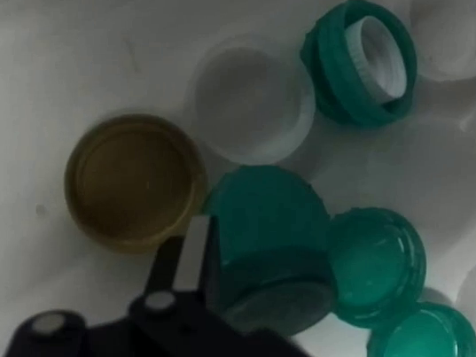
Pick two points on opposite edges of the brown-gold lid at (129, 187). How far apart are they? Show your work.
Real span ~ 4.1 cm
Endpoints: (94, 240), (173, 124)
Apparent span = sqrt((173 - 94)**2 + (240 - 124)**2) = 140 px
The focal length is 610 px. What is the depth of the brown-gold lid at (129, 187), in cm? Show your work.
Distance = focal length * real span / apparent span = 610 * 4.1 / 140 = 17.9 cm
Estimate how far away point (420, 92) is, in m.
0.219
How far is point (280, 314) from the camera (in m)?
0.171
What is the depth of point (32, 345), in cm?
10.2
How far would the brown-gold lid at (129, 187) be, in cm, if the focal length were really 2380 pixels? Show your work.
Distance = focal length * real span / apparent span = 2380 * 4.1 / 140 = 69.7 cm
